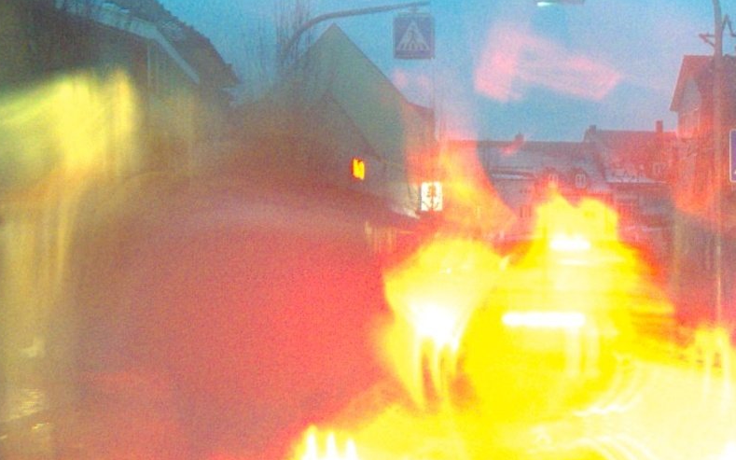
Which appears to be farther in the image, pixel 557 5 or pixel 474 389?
pixel 557 5

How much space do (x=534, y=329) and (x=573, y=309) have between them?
14 cm

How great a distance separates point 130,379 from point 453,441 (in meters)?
15.2

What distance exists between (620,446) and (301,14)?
30.1m

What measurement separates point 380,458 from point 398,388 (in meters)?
0.22

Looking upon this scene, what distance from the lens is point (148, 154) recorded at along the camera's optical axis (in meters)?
35.6

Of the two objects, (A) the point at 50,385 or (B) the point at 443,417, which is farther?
(A) the point at 50,385

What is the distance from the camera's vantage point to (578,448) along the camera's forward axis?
13.8 feet

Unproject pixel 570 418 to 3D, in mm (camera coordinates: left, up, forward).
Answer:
(-566, -506, 4205)

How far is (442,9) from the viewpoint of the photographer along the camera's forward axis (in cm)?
2858

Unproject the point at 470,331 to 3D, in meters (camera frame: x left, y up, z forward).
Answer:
(-0.32, -0.30, 4.70)

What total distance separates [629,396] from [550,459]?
316 millimetres

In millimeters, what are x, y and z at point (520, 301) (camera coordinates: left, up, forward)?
(-471, -214, 4683)

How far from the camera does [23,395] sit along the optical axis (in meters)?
17.0

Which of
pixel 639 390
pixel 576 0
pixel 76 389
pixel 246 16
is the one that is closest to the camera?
pixel 639 390

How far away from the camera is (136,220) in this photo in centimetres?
3578

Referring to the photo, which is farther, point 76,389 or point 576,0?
point 576,0

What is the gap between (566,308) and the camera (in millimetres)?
4639

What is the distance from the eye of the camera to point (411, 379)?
4.46m

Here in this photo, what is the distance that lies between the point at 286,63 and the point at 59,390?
12190 mm

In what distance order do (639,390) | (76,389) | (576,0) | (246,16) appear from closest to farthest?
(639,390), (76,389), (576,0), (246,16)

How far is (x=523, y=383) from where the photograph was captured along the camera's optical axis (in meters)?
4.42

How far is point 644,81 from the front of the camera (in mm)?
21841
